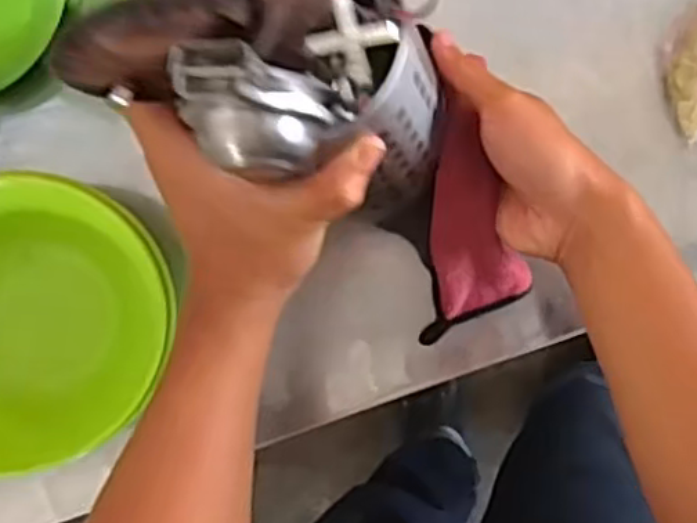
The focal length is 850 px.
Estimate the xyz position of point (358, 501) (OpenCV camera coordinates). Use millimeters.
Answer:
(19, 267, 981)

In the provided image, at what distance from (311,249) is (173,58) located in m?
0.15

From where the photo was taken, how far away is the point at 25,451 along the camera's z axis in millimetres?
584

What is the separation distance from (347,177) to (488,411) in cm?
97.1

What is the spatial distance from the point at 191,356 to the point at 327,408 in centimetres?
20.6

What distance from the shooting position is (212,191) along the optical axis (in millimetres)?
437

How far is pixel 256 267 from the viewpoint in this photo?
44.9cm

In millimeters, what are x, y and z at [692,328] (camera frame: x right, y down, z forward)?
(170, 34, 398)

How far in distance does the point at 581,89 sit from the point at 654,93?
0.06 metres

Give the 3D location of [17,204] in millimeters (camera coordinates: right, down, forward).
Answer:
(-190, -36, 566)

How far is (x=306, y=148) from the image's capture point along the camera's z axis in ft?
1.21

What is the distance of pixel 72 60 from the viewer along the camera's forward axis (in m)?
0.34

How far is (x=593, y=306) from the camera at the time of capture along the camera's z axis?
0.44 metres

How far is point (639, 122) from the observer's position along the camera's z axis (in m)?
0.57

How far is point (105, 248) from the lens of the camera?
58.7cm

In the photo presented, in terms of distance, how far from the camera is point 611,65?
0.58 metres

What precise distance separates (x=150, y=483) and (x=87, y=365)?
6.56 inches
